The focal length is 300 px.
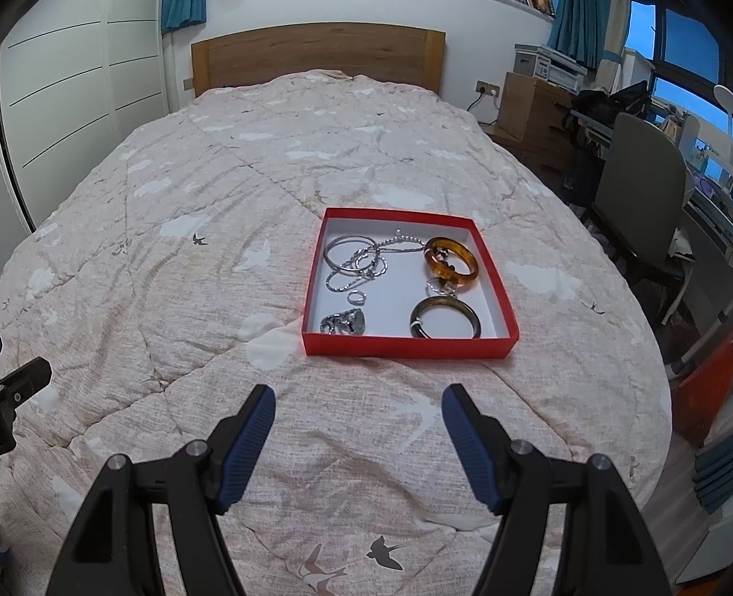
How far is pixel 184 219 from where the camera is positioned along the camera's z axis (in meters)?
0.405

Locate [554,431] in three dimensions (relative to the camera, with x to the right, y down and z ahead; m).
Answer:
(0.176, 0.122, 0.217)

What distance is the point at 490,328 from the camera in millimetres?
304

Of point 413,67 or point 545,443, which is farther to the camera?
point 413,67

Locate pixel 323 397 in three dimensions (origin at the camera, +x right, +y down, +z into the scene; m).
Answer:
(-0.035, 0.082, 0.233)

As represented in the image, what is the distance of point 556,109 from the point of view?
1.179m

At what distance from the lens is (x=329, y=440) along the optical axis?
20.4cm

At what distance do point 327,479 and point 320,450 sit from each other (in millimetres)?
24

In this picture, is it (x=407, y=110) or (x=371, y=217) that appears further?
(x=407, y=110)

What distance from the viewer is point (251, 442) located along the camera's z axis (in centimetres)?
8.2

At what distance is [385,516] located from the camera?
0.183m

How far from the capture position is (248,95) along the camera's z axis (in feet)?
3.658

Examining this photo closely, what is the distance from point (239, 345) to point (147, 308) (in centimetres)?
14.5

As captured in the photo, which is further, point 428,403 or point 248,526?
point 428,403

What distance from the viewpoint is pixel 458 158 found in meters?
0.682

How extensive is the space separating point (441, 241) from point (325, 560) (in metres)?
0.365

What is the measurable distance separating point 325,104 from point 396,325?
3.582 ft

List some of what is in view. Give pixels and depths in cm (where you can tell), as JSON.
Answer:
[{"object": "red box", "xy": [407, 346], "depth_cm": 25.3}, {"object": "wardrobe", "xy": [72, 89]}, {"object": "chair", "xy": [640, 201]}, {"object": "headboard", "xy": [317, 56], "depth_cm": 130.2}]
